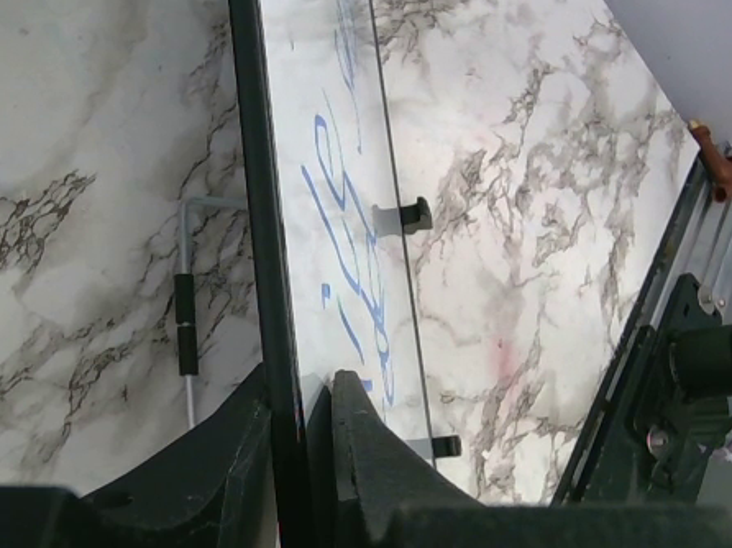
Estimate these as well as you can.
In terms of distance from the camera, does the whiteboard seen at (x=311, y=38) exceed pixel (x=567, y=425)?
Nope.

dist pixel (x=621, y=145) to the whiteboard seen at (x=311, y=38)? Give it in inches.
About 21.0 in apart.

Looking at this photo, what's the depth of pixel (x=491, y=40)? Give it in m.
Somewhere near 0.563 m.

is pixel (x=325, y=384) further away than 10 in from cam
Nope.

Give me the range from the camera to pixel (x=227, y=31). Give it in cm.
Looks like 40.0 cm.

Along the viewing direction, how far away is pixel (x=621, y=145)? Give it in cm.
I'd say 64.8 cm.

